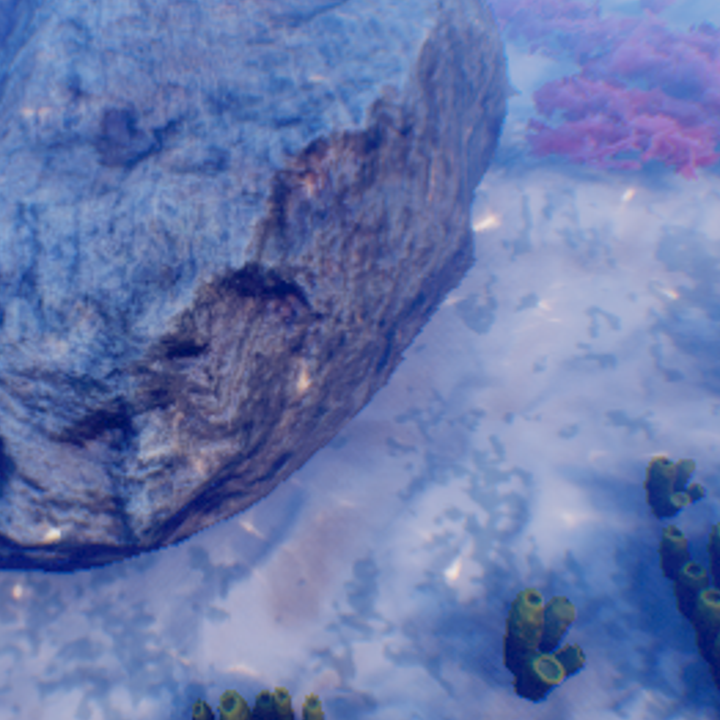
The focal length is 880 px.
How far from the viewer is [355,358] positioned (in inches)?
246

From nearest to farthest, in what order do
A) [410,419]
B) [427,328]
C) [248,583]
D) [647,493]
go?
[248,583]
[647,493]
[410,419]
[427,328]

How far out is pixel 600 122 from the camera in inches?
367

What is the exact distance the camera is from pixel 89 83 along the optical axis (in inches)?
254

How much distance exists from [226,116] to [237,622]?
11.6 feet

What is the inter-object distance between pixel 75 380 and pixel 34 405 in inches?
12.5

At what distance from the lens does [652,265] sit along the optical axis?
8552 mm

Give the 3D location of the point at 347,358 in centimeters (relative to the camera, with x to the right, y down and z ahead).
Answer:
(-13, -2, 613)

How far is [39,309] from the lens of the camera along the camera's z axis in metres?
5.09

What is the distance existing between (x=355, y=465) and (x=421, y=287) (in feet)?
5.10

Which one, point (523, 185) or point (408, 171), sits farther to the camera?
point (523, 185)

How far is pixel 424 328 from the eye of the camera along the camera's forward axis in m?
8.38

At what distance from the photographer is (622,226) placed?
345 inches

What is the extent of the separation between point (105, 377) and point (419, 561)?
2856 millimetres

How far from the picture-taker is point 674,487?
23.0 ft

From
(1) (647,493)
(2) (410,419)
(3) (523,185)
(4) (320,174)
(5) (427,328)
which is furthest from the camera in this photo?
(3) (523,185)

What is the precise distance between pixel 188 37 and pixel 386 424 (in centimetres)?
364

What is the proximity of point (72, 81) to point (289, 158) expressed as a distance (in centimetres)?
210

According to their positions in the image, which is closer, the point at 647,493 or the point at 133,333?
the point at 133,333

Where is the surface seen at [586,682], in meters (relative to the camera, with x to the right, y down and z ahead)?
(1.33, 2.00, 5.95)

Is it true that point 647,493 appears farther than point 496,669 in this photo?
Yes

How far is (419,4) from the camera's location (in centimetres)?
726

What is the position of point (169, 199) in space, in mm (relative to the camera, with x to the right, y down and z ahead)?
(-1196, -1000, 5291)
